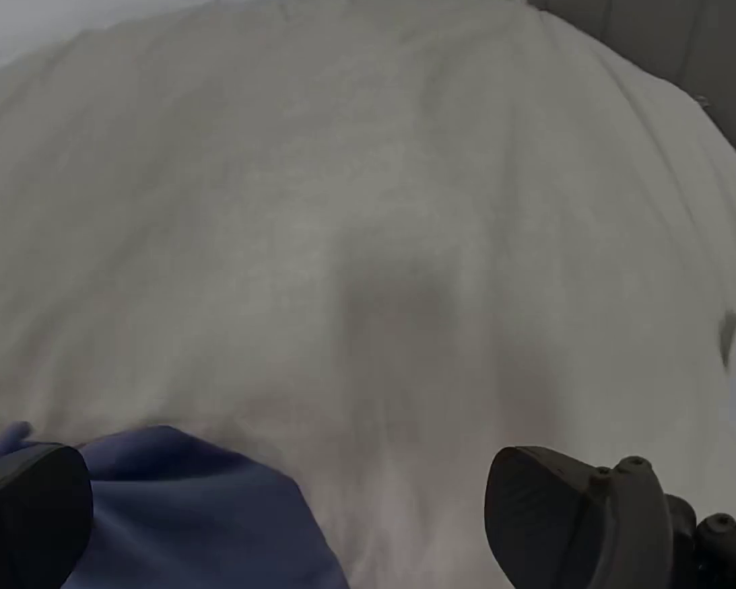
What is the depth value of the point at [432, 430]?
The distance from the camera to the point at [432, 430] is 13.9 centimeters.
What's the depth of the point at [460, 155] in this frame?
The depth at the point at [460, 155] is 22.2 centimeters.
What's the straight distance from the point at [162, 58] over to the point at [463, 116]?
A string stretched from the point at [162, 58] to the point at [463, 116] would measure 32.6 centimeters.
Quick one: depth of the point at [463, 116]?
From the lens, the point at [463, 116] is about 24.8 centimeters away.
I'd like the distance from the camera to the point at [158, 198].
Measured from the camera, the point at [158, 198] is 19.2 centimeters away.
Which is the more distant of the point at [162, 58] and the point at [206, 504]?
In terms of distance to the camera, between the point at [162, 58] and the point at [206, 504] the larger belongs to the point at [162, 58].
distance camera the point at [301, 147]
The depth at the point at [301, 147] is 22.0 centimeters.
